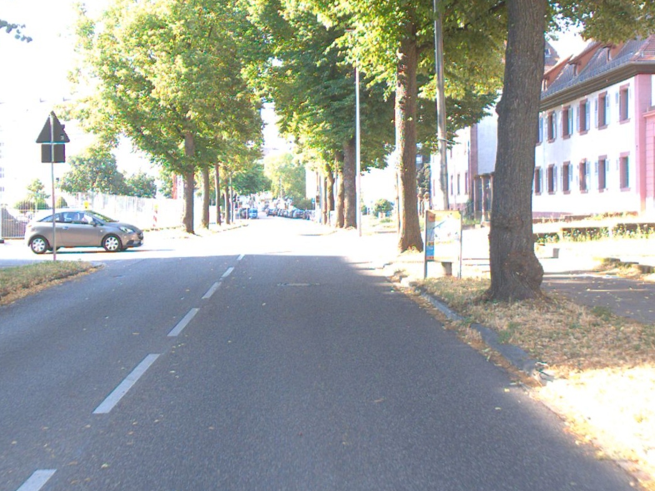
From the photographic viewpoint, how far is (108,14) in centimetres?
4890

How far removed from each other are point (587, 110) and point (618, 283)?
36630mm

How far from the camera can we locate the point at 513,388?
8.32 metres

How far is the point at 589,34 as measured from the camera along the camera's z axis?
19.6 m

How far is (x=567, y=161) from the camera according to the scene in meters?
55.4

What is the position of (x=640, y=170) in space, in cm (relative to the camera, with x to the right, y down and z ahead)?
(1368, -315, 4418)

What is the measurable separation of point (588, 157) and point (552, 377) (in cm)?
4495

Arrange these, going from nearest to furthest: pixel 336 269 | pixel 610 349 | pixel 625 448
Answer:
1. pixel 625 448
2. pixel 610 349
3. pixel 336 269

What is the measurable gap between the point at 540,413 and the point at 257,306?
26.7ft

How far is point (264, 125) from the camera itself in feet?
260

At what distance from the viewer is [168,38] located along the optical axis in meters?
46.9

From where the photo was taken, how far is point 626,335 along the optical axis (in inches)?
403

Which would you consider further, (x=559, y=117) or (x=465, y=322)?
(x=559, y=117)

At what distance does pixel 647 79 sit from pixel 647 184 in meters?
4.37

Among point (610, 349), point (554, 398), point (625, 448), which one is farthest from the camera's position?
point (610, 349)

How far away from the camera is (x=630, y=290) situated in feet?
50.0

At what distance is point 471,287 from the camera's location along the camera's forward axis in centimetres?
1575

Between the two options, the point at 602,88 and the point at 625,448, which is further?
the point at 602,88

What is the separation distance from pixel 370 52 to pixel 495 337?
14045 mm

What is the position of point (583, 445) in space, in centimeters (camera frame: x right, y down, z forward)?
(160, 119, 637)

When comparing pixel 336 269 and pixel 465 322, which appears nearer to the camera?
pixel 465 322

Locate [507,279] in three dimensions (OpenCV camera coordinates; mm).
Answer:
(2268, 403, 12737)

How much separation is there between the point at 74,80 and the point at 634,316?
137 feet
